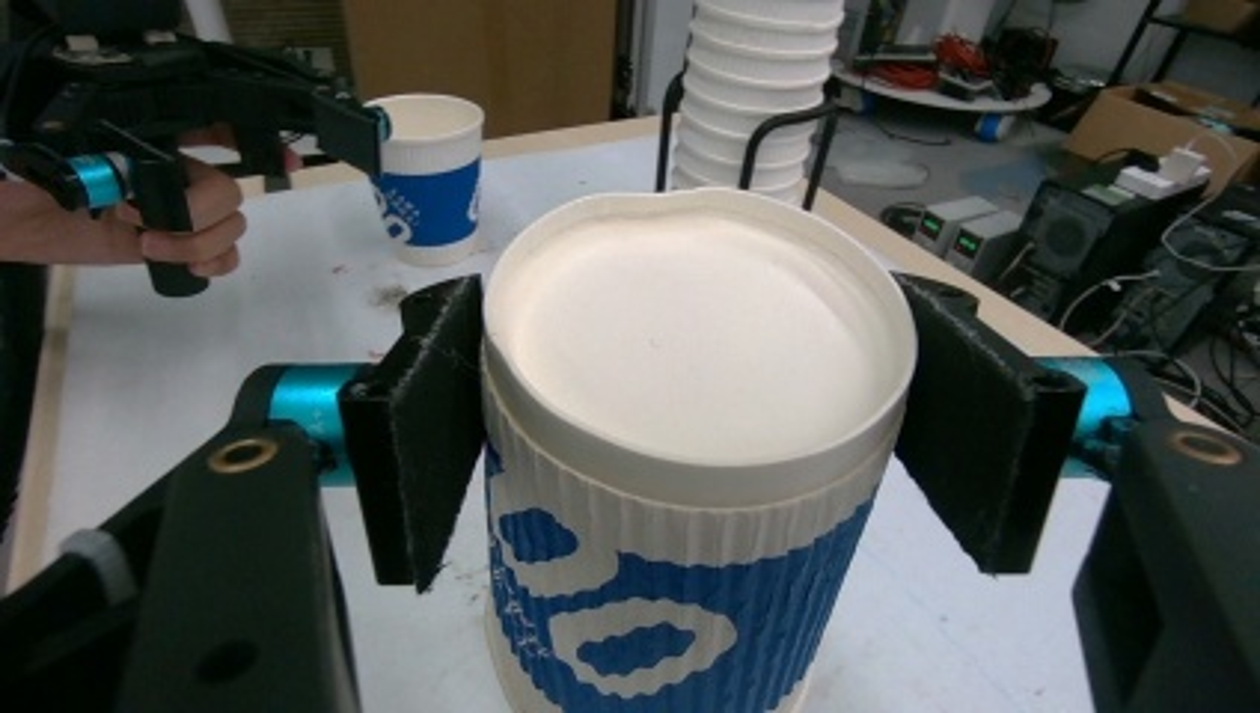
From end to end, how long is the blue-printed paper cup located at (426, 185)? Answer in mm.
107 mm
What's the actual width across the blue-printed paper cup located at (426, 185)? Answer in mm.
62 mm
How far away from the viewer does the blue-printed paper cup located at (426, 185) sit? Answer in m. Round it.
0.39 m
